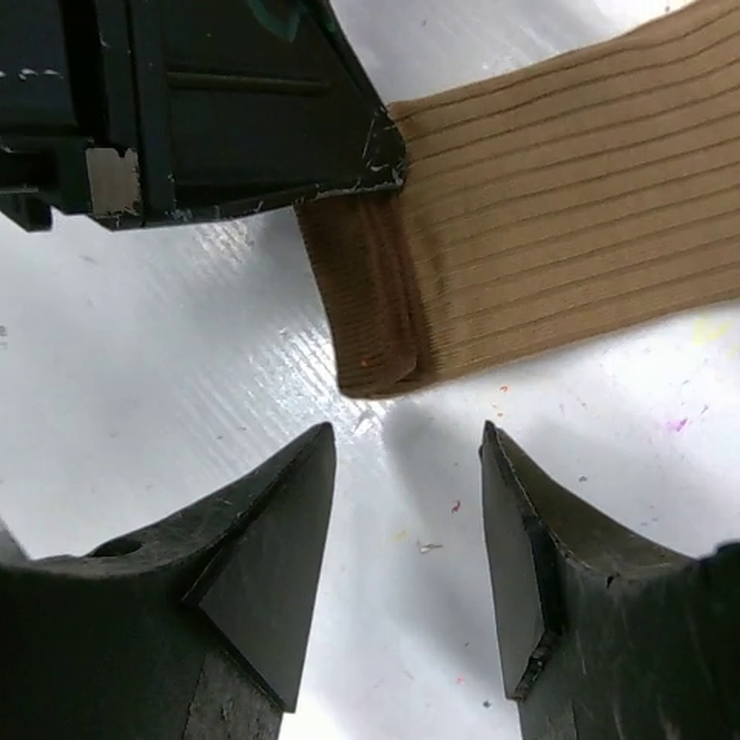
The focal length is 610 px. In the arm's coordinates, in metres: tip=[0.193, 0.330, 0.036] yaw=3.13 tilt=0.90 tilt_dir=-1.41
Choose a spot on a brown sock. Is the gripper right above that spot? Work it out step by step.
Brown sock: at (703, 158)
Going straight down, the gripper lands at: (428, 432)
Offset right in the image ≈ 0.074 m
Offset up in the image ≈ 0.074 m
Image right, in the arm's axes = (cos(yaw), sin(yaw)) = (cos(3.13), sin(3.13)) = (-1.000, 0.012)
Image up, in the arm's axes = (-sin(yaw), cos(yaw)) = (-0.012, -1.000)
Move = offset right × image right + offset up × image up = 0.074 × (-1.000, 0.012) + 0.074 × (-0.012, -1.000) = (-0.075, -0.073) m
New position = tip + move = (0.193, 0.330) + (-0.075, -0.073) = (0.118, 0.257) m
Distance to move = √((-0.075)² + (-0.073)²) = 0.105 m
Lined up (within 0.02 m)? 0.105 ≥ 0.02, so no
